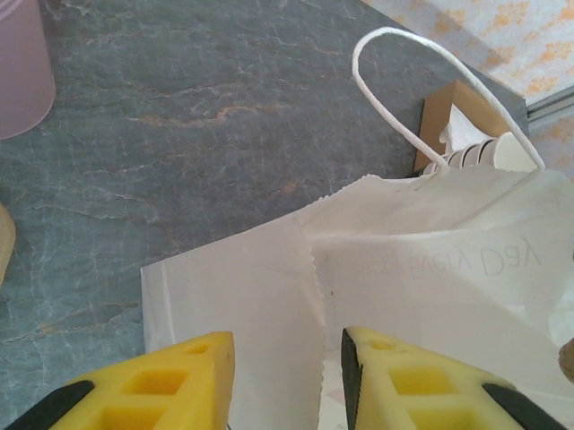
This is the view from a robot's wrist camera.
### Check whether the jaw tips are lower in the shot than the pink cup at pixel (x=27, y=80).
yes

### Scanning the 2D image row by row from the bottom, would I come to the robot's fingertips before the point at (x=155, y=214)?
yes

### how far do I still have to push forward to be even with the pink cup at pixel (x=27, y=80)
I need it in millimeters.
195

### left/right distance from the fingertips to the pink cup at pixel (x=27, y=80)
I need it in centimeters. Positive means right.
-18.7

